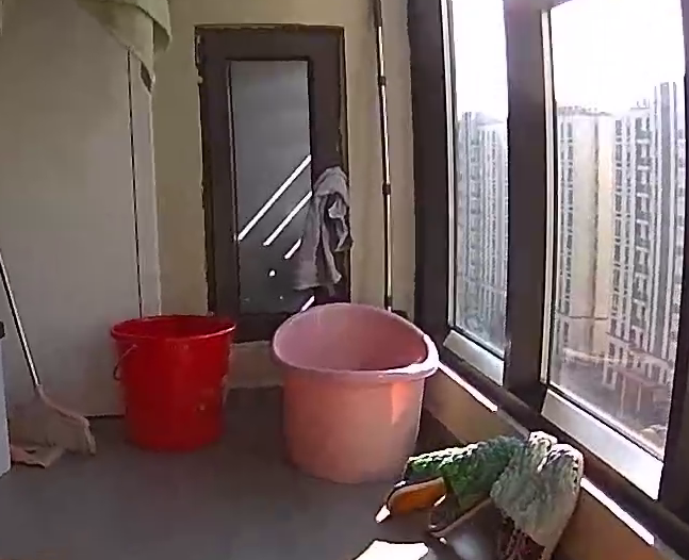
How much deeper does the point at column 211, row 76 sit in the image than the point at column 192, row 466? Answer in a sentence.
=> Along the optical axis, the point at column 211, row 76 is offset behind the point at column 192, row 466 by 0.4 metres.
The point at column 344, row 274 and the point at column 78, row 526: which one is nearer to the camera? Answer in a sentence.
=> From the camera's viewpoint, the closer of the point at column 344, row 274 and the point at column 78, row 526 is the point at column 78, row 526.
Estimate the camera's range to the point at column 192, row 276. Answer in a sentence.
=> Relative to the camera, the point at column 192, row 276 sits at a depth of 2.4 metres.
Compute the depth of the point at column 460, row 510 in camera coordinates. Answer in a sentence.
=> The range from the camera to the point at column 460, row 510 is 1.6 metres.
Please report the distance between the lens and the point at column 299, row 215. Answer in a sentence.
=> In this image, the depth of the point at column 299, row 215 is roughly 2.4 metres.
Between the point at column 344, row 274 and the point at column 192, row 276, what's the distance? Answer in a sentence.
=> The 3D distance between the point at column 344, row 274 and the point at column 192, row 276 comes to 0.5 metres.
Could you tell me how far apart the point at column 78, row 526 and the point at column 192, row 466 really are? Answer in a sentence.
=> distance from the point at column 78, row 526 to the point at column 192, row 466 is roughly 0.4 metres
